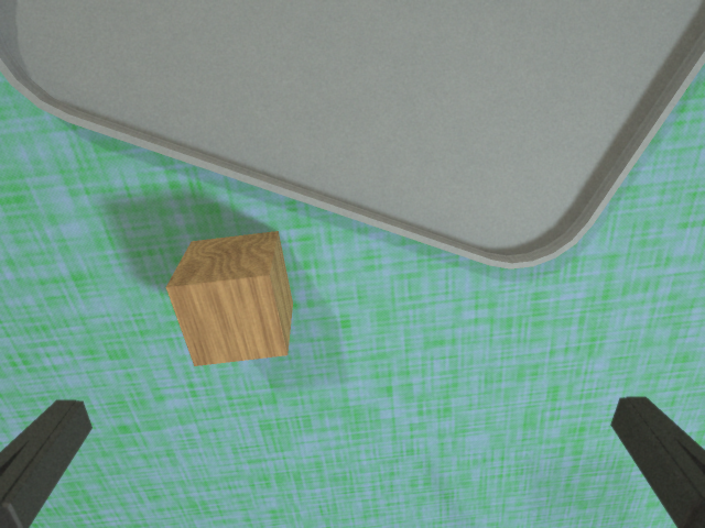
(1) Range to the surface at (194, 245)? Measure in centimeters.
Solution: 23.1cm
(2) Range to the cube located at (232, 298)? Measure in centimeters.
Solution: 20.2cm
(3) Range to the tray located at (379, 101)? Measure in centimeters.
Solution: 20.5cm
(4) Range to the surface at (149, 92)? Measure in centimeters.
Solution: 19.9cm
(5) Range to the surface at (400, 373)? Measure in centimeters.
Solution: 28.8cm
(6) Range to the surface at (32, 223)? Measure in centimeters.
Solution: 22.8cm
